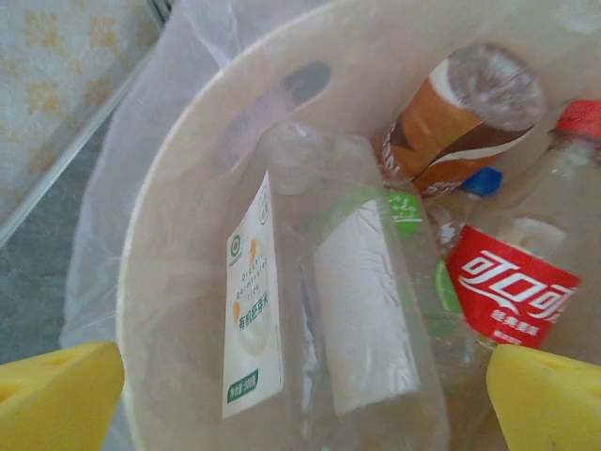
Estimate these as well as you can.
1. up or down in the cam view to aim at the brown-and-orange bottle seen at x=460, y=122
It has to go up to point at the brown-and-orange bottle seen at x=460, y=122.
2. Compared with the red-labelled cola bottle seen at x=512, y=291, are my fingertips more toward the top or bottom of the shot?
The fingertips are closer to the bottom edge than the red-labelled cola bottle seen at x=512, y=291.
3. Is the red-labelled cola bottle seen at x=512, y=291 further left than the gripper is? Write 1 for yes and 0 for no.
0
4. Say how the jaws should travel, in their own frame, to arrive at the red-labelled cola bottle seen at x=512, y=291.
In gripper coordinates, the offset from the fingertips to the red-labelled cola bottle seen at x=512, y=291 is 10.0 centimetres to the right, 3.4 centimetres down and 7.5 centimetres forward.
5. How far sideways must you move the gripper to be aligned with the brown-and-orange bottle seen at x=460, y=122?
It's 7.6 centimetres to the right.
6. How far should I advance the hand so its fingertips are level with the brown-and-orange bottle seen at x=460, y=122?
It's 11.4 centimetres.
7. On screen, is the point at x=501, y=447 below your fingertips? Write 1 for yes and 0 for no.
1.
